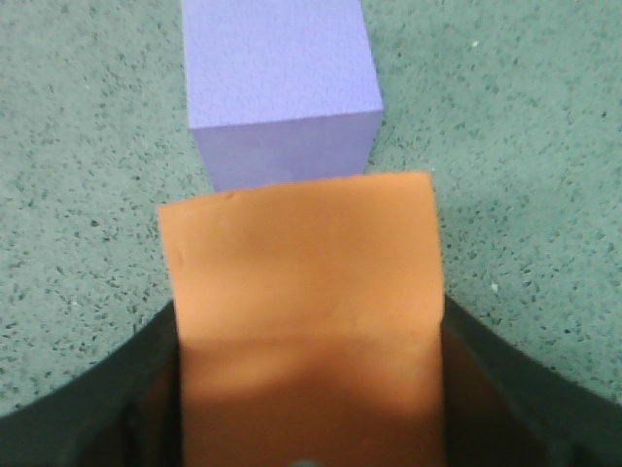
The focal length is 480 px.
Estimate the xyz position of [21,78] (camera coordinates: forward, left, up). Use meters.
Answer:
(0.216, 0.130, 0.060)

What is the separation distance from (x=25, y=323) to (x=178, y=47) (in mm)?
135

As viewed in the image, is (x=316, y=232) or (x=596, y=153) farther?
(x=596, y=153)

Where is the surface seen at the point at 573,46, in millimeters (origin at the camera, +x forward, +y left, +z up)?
(232, -126, 80)

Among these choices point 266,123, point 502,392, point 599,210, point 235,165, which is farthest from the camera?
point 599,210

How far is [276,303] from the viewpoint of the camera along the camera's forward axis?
0.094 metres

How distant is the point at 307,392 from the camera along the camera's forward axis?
9.3 cm

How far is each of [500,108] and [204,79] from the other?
138 millimetres

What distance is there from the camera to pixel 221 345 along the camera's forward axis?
0.304 ft

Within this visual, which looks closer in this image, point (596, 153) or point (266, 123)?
point (266, 123)

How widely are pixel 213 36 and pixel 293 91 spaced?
3.4cm

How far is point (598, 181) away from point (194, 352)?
7.43 inches

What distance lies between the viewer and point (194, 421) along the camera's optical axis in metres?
0.092

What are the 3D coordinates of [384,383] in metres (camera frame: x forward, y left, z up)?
(0.095, -0.014, -0.034)

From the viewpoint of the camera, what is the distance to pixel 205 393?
92mm

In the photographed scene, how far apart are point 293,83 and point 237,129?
0.075 feet

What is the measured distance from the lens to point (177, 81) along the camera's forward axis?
8.59 inches

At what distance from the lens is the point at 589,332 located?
7.20 inches

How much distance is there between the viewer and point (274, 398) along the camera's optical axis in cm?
9.3

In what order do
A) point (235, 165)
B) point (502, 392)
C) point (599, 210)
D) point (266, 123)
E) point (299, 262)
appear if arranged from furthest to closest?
1. point (599, 210)
2. point (235, 165)
3. point (266, 123)
4. point (299, 262)
5. point (502, 392)

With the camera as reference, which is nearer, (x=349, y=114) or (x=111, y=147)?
(x=349, y=114)

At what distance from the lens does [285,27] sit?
157 millimetres

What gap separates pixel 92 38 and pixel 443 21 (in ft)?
0.550
